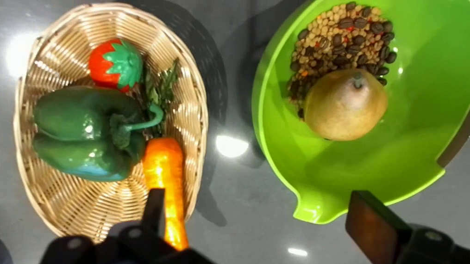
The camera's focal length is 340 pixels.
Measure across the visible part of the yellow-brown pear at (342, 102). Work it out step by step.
Actual span: about 6.3 cm
Endpoints: (319, 79), (370, 130)
Apparent span = sqrt((370 - 319)^2 + (130 - 79)^2) = 72 px
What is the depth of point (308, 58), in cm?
31.5
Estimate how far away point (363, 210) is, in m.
0.148
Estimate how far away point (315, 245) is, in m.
0.432
